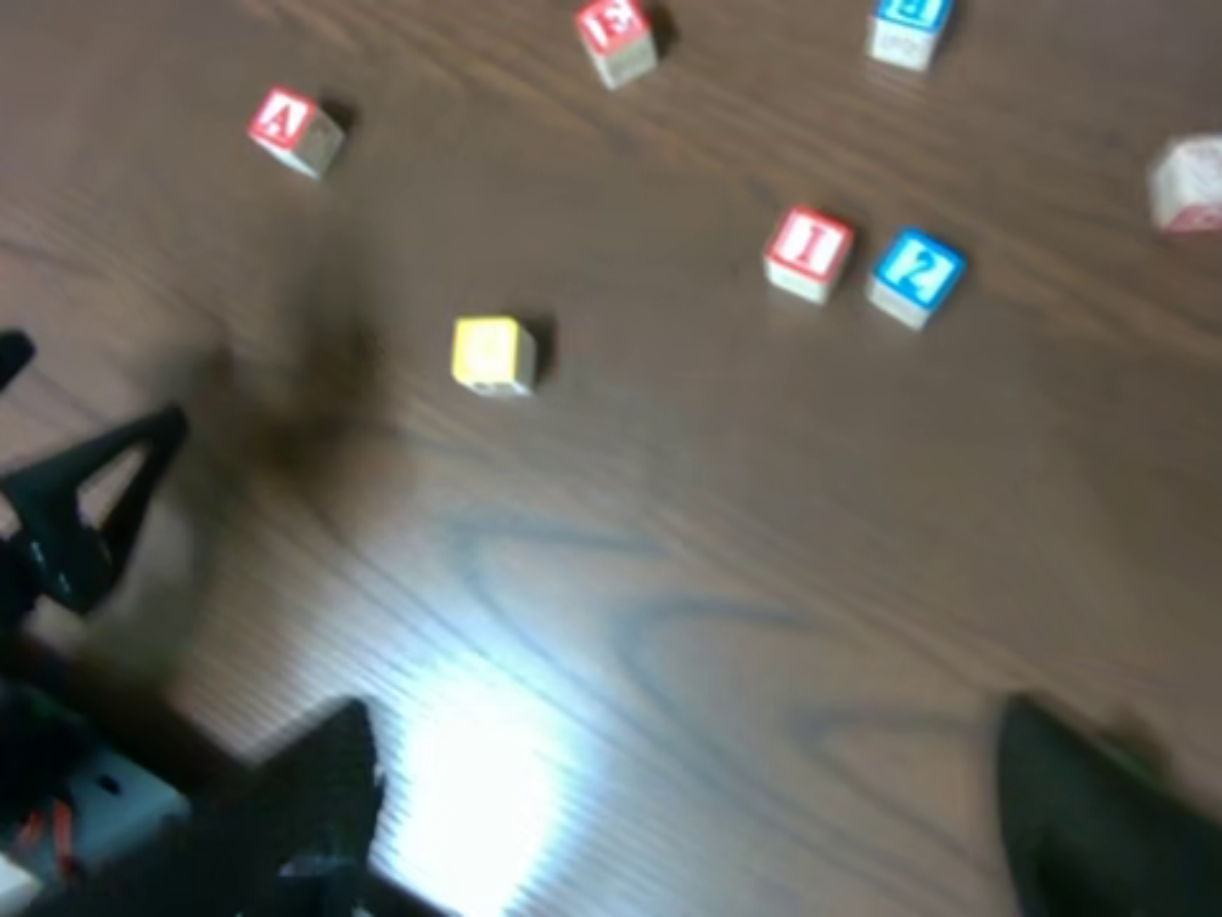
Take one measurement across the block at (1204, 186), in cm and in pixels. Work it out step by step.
Real span ~ 4.2 cm
Opposite edges: (1201, 135), (1207, 229)
Span in the image = sqrt((1207 - 1201)**2 + (229 - 135)**2) = 94 px
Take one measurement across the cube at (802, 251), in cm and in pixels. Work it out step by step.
Real span ~ 3.6 cm
Opposite edges: (773, 237), (841, 271)
Span in the image = sqrt((841 - 773)**2 + (271 - 237)**2) = 76 px
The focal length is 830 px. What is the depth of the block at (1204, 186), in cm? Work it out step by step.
Depth = focal length * real span / span in the image = 830 * 4.2 / 94 = 37.1 cm
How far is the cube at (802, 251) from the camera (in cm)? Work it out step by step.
Depth = focal length * real span / span in the image = 830 * 3.6 / 76 = 39.3 cm
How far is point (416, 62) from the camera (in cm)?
46.3
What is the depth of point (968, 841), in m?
0.362
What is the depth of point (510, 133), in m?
0.448
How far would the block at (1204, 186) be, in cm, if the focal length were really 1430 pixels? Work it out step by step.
Depth = focal length * real span / span in the image = 1430 * 4.2 / 94 = 63.9 cm
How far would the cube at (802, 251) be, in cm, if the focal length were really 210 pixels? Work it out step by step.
Depth = focal length * real span / span in the image = 210 * 3.6 / 76 = 9.9 cm
